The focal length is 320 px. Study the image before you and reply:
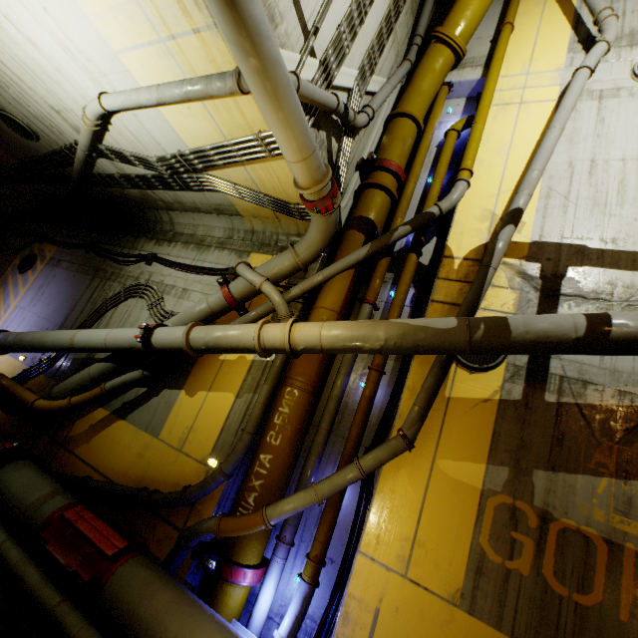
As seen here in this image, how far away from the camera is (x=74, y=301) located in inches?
366

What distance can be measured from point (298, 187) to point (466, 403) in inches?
166

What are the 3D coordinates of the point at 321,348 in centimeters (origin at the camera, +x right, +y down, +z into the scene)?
(4, 44, 475)

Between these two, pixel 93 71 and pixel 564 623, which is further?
pixel 93 71

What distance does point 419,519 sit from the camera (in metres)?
4.39

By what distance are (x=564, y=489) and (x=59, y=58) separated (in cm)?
980

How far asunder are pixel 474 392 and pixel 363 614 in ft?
10.9

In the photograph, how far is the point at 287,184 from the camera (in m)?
6.02

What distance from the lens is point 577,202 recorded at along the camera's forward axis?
18.1ft

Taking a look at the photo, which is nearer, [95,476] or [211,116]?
[211,116]

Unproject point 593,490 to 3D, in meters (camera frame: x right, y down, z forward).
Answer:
(3.38, 2.12, 3.93)

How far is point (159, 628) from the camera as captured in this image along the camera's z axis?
12.3 feet

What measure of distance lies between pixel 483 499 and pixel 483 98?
298 inches

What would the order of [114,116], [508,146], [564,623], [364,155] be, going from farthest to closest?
[364,155] > [508,146] > [114,116] > [564,623]

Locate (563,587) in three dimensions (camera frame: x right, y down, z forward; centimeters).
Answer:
(282, 309, 367)

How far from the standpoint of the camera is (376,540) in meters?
4.45

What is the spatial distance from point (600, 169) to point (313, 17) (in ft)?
17.9

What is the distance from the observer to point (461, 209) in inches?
245

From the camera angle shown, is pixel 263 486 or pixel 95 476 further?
pixel 95 476

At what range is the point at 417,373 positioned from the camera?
205 inches

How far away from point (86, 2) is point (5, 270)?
11355mm

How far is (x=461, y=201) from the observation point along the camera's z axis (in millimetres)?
6301

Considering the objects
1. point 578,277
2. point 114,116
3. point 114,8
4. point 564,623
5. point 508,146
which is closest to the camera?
point 564,623
